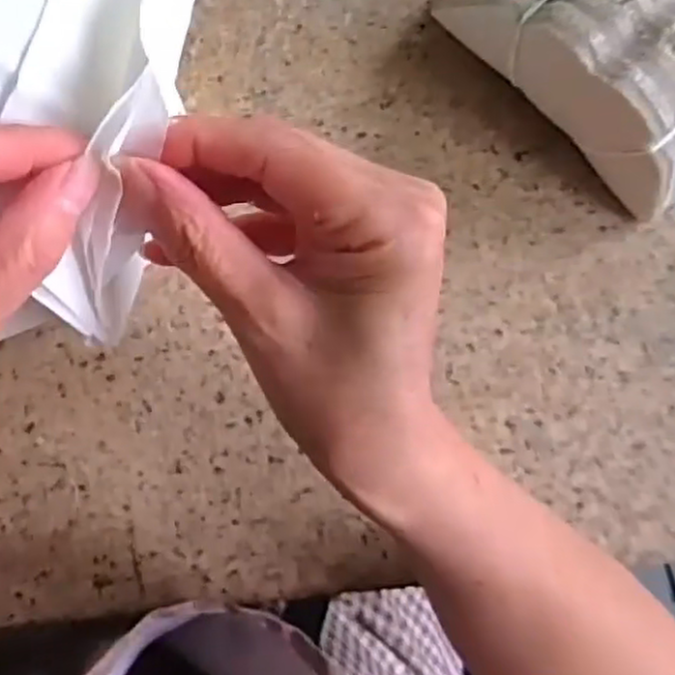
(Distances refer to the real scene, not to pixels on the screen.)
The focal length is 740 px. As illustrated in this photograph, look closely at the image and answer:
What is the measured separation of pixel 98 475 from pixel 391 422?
161 millimetres

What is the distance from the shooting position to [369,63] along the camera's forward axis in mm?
339

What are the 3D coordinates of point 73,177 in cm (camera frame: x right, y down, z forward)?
(-6.6, -4.0, 17.5)

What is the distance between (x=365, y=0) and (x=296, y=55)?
0.04 meters

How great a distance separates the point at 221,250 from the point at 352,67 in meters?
0.18

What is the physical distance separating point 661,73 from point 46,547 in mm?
307

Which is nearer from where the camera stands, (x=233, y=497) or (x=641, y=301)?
(x=233, y=497)

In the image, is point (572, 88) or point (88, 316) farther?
point (572, 88)

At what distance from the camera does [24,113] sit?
0.18 metres

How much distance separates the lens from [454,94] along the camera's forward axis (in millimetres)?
345

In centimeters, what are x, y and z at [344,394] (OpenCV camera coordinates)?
(0.1, 1.4, 19.6)

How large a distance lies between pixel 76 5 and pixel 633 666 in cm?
29.3

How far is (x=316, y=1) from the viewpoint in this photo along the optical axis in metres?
0.34

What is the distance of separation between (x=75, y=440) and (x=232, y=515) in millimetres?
74

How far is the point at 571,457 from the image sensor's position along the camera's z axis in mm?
352

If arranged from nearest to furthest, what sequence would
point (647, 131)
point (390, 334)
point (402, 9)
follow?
point (390, 334)
point (647, 131)
point (402, 9)

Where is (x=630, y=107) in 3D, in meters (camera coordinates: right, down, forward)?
(0.109, -0.088, 0.293)

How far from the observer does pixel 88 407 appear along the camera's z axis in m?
0.31

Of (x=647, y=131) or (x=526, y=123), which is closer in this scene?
(x=647, y=131)

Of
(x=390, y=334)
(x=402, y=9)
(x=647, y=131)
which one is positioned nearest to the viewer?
(x=390, y=334)

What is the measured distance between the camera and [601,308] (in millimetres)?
356

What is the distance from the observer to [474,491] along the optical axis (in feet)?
0.79

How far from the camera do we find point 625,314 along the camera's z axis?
14.11 inches
